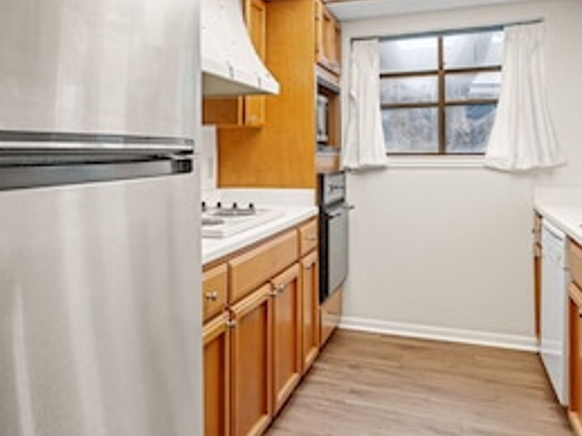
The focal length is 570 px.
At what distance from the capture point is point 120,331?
102cm

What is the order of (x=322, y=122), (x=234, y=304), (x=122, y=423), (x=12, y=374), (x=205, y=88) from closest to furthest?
(x=12, y=374)
(x=122, y=423)
(x=234, y=304)
(x=205, y=88)
(x=322, y=122)

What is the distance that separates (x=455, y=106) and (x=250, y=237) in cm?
225

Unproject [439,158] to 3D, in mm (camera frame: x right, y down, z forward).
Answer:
(940, -413, 3793)

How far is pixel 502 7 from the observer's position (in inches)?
139

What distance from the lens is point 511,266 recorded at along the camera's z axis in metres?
3.70

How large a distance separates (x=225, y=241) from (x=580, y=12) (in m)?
2.81

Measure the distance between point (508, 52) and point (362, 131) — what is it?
100 cm

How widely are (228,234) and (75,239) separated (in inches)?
47.6

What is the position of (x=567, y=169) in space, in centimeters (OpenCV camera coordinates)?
(161, -31, 354)

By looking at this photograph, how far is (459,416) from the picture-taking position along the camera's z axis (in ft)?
9.04

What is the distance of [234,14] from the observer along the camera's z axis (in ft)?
9.20

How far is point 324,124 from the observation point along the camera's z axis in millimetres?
3554

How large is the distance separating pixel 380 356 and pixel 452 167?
1.26 m

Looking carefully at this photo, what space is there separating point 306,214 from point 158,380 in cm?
177

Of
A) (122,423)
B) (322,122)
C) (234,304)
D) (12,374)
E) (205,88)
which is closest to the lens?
(12,374)

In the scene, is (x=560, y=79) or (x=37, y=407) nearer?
(x=37, y=407)

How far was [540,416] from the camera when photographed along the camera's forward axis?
110 inches

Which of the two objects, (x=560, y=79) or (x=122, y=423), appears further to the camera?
(x=560, y=79)

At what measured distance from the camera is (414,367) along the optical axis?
3.36 metres

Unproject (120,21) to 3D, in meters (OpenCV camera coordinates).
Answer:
(-0.31, -0.35, 0.95)

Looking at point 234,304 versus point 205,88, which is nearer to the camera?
point 234,304

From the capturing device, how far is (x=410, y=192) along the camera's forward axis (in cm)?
384
